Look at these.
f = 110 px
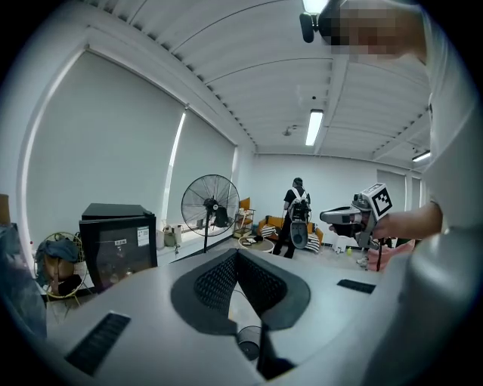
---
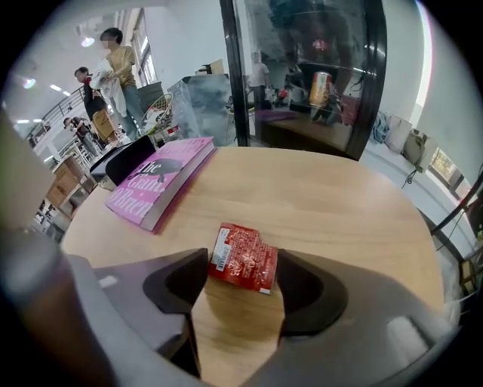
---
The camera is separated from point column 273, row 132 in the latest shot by 36 cm.
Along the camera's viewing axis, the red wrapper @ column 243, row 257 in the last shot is 10 cm out.
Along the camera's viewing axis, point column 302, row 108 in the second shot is 25 cm out.
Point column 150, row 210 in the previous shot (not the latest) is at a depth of 129 cm.
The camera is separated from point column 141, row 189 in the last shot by 15 cm.
